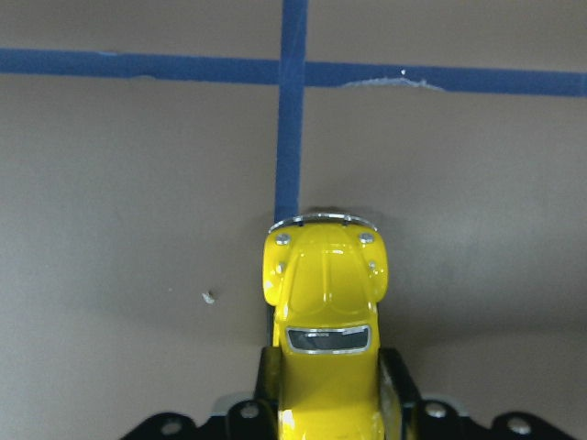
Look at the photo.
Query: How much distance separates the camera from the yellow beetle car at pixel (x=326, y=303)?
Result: ~14.7 centimetres
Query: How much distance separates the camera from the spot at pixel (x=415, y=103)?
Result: ~17.3 centimetres
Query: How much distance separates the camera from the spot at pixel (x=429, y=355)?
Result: ~18.6 centimetres
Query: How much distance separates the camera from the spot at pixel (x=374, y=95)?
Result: ~17.3 centimetres
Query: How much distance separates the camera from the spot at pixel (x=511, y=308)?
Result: ~18.3 centimetres
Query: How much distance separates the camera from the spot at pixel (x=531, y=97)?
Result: ~17.3 centimetres
